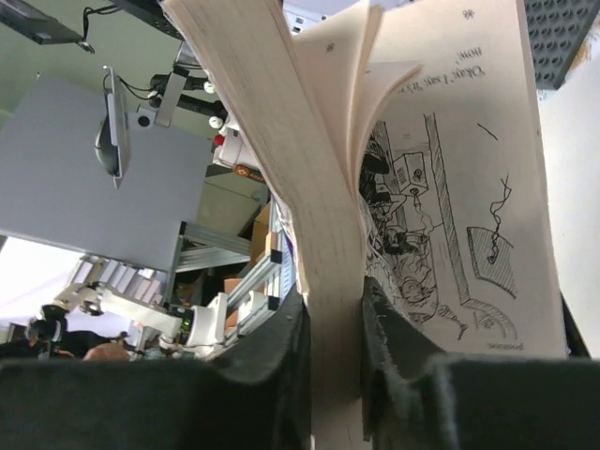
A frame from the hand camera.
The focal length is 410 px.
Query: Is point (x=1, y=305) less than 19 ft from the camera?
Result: yes
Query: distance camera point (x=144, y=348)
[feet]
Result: Point (x=144, y=348) sits about 7 ft away.
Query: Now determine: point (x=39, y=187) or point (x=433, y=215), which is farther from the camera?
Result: Point (x=39, y=187) is further away.
